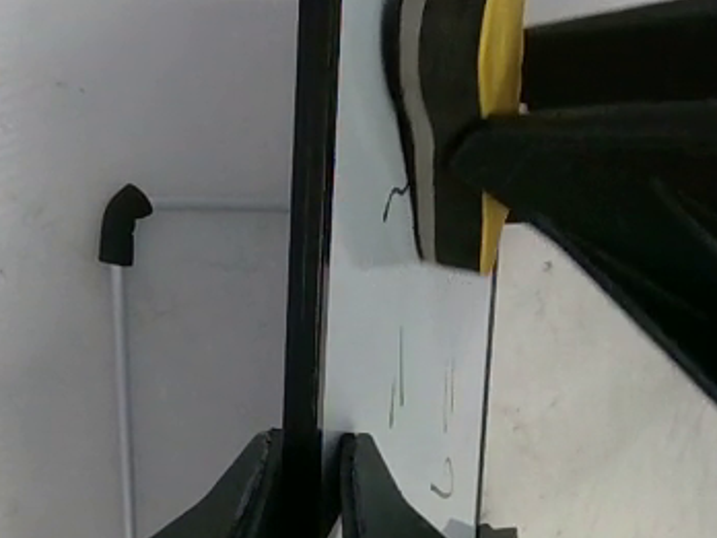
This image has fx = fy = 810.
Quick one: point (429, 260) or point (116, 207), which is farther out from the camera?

Looks like point (116, 207).

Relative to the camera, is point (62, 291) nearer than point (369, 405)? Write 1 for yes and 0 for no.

0

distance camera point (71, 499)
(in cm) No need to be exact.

The camera is 26 centimeters from point (71, 499).

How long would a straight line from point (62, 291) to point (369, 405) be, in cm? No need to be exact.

~14 centimeters

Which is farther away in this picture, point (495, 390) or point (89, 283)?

Point (495, 390) sits farther back.

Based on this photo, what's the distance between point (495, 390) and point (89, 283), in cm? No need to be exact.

It's about 19 centimeters.

